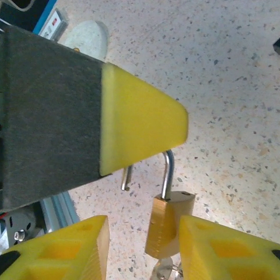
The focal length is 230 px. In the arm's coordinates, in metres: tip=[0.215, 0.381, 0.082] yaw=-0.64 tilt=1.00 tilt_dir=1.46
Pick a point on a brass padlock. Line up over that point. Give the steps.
Brass padlock: pixel (167, 224)
Spot straight below the gripper: (143, 227)
Error right in the image ~ 0.012 m
Error up in the image ~ 0.000 m
Image right, in the arm's axes = (cos(yaw), sin(yaw)) = (cos(-0.64), sin(-0.64)) = (0.802, -0.597)
Image up, in the arm's axes = (-sin(yaw), cos(yaw)) = (0.597, 0.802)
Move = error right * image right + error up * image up = 0.012 * (0.802, -0.597) + 0.000 * (0.597, 0.802) = (0.010, -0.007) m
Goal = tip + move = (0.215, 0.381) + (0.010, -0.007) = (0.225, 0.374) m
Distance to move = sqrt(0.010**2 + (-0.007)**2) = 0.012 m
Lined up already (within 0.02 m)? 0.012 < 0.02, so yes
